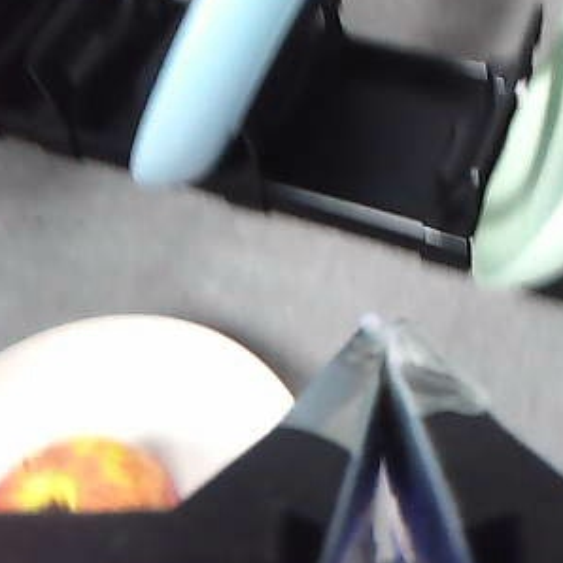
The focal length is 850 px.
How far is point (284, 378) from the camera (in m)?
0.40
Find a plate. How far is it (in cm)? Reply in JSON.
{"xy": [51, 392], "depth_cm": 39.2}
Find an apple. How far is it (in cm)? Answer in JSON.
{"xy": [82, 477], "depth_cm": 31.1}
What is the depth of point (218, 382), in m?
0.38
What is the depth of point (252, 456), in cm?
8.9
